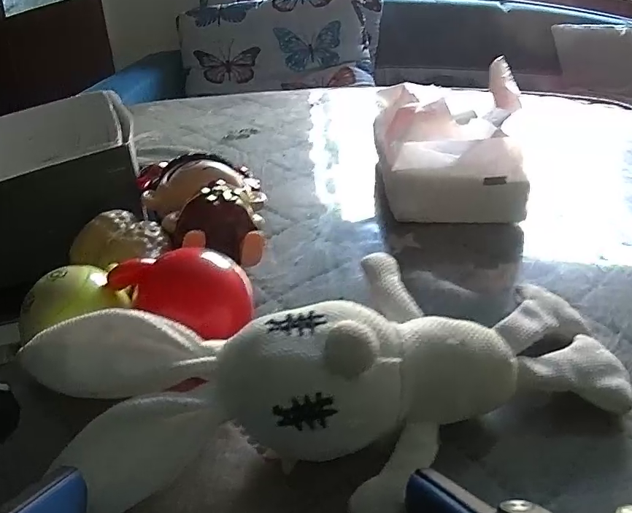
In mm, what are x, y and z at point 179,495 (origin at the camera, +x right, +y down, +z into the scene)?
(-46, 81, 168)

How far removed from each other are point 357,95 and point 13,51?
7.659ft

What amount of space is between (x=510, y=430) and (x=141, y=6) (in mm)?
2184

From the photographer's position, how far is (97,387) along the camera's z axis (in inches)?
6.51

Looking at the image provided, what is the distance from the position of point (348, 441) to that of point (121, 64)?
223.1 centimetres

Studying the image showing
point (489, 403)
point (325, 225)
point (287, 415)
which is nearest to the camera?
point (287, 415)

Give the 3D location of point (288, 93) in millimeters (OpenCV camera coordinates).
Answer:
(-29, -199, 637)

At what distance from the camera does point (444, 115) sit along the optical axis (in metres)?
0.305

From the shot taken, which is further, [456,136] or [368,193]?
[368,193]

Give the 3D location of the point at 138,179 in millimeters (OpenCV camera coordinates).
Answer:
(-103, -47, 305)

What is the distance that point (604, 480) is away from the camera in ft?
0.534

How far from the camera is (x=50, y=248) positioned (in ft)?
0.980

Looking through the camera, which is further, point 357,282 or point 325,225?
point 325,225

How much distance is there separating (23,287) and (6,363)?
79 millimetres

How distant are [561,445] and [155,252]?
0.195 meters

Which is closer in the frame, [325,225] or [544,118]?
[325,225]

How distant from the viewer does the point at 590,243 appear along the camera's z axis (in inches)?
11.98

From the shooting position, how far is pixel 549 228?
321mm

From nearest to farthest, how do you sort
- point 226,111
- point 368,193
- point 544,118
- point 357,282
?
point 357,282
point 368,193
point 544,118
point 226,111

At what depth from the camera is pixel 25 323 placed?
0.629ft

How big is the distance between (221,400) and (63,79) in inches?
99.42

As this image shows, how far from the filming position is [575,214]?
33.8 centimetres

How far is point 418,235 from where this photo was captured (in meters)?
0.314
